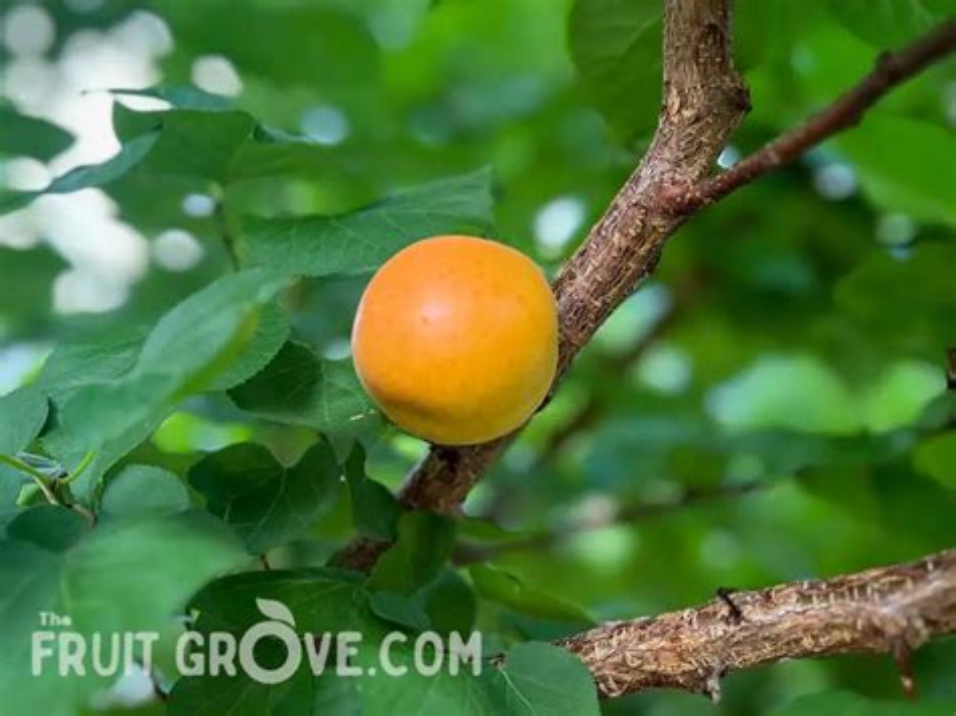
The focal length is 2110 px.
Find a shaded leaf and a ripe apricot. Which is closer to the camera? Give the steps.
Shaded leaf: pixel (267, 491), depth ≈ 51.2 cm
Ripe apricot: pixel (456, 339), depth ≈ 45.6 cm
Comparison: 45.6 < 51.2
Answer: ripe apricot
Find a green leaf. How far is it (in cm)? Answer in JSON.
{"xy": [372, 228], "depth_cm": 51.9}
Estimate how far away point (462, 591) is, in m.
0.55
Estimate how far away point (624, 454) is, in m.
0.77
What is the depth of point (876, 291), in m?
0.65
